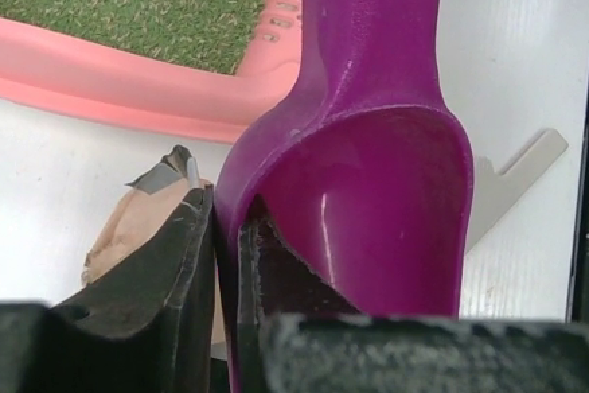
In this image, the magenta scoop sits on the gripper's right.
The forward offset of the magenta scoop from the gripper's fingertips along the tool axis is 0.5 cm.
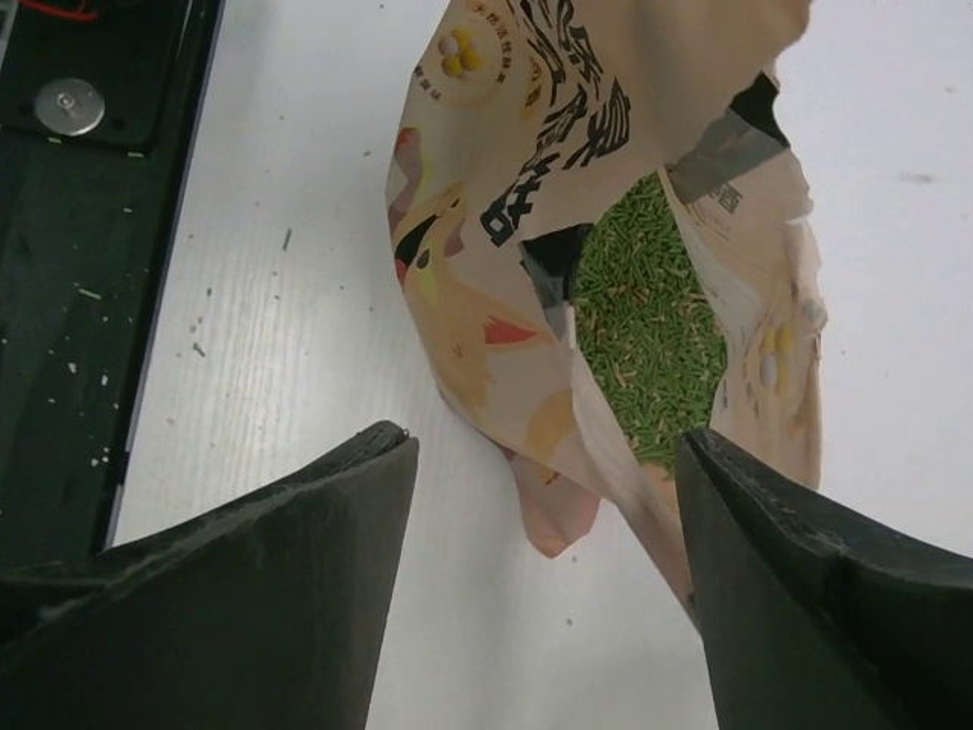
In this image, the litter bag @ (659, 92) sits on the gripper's right.
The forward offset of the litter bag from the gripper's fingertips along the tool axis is 3.8 cm.
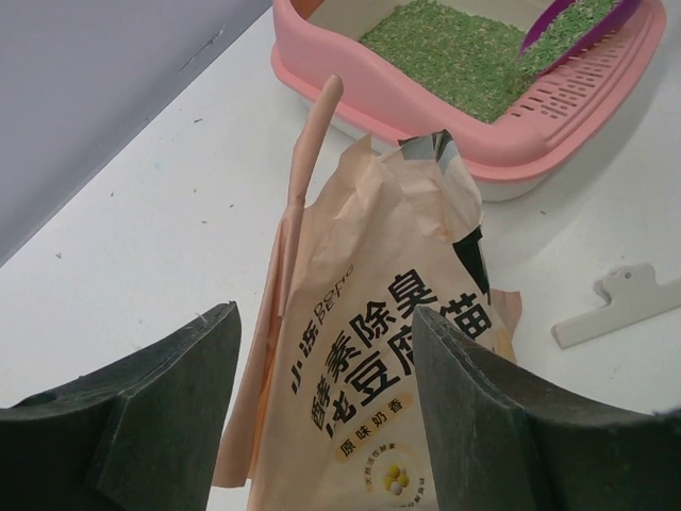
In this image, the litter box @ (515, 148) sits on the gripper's right.
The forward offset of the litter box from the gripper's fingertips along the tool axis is 23.5 cm.
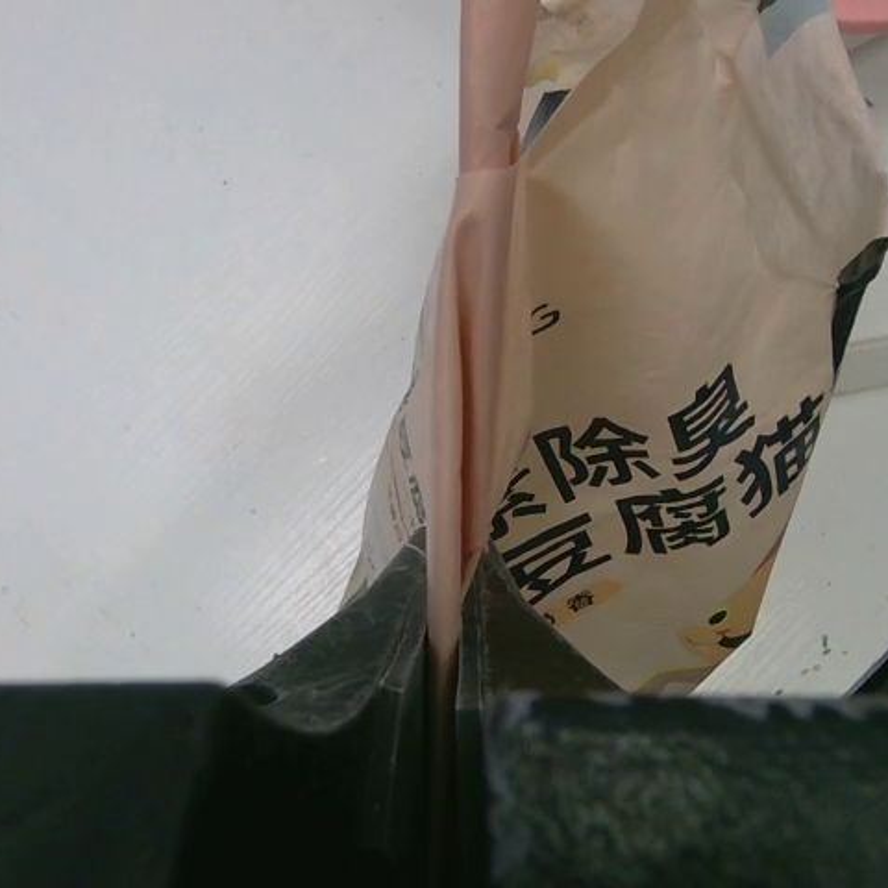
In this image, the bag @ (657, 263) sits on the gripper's right.
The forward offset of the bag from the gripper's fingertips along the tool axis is 3.2 cm.
